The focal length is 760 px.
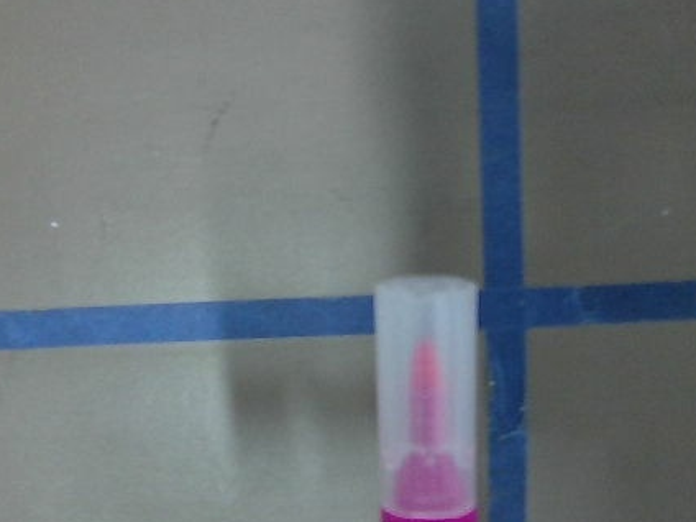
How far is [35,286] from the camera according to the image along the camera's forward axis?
0.643 feet

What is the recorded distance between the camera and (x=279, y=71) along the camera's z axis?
7.49 inches

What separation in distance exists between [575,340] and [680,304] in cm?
2.8

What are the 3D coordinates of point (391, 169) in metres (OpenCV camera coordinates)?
(0.011, -0.023, 0.191)

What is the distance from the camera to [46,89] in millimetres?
192

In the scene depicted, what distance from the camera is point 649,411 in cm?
19.3

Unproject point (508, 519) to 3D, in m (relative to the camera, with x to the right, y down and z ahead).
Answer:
(0.042, 0.067, 0.196)

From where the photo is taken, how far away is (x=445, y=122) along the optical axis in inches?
7.46

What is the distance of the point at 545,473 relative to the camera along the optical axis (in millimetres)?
195

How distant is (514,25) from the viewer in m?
0.187

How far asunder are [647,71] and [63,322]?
15.9 cm

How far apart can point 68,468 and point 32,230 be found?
0.206 ft

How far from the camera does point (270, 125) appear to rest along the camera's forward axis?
191 millimetres

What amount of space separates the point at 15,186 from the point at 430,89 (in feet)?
0.352

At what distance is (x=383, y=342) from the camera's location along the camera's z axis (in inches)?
5.78

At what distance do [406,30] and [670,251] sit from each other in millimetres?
86

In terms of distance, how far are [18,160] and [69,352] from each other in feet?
0.165

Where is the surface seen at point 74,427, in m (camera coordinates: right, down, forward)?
(-0.071, 0.044, 0.198)
